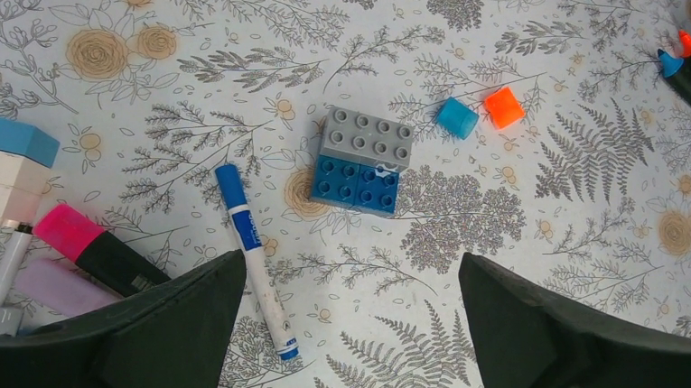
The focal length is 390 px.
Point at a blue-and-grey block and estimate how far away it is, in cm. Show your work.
Position in the image: (4, 134)
Edges: (8, 152), (17, 122)
Apparent span = √((17 − 8)² + (152 − 122)²) = 31 px
True span ≈ 1.9 cm
Distance from the camera = focal length × true span ÷ apparent span = 390 × 1.9 ÷ 31 = 23.9 cm
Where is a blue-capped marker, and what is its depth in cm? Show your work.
Position in the image: (228, 175)
Edges: (223, 166), (290, 358)
Apparent span = √((290 − 223)² + (358 − 166)²) = 203 px
True span ≈ 14.2 cm
Distance from the camera = focal length × true span ÷ apparent span = 390 × 14.2 ÷ 203 = 27.3 cm
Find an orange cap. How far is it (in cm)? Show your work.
Position in the image: (501, 105)
Edges: (495, 93), (511, 122)
Apparent span = √((511 − 495)² + (122 − 93)²) = 33 px
True span ≈ 3.0 cm
Distance from the camera = focal length × true span ÷ apparent span = 390 × 3.0 ÷ 33 = 35.5 cm
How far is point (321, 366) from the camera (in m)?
0.28
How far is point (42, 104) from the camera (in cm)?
26.5
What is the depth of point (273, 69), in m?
0.31
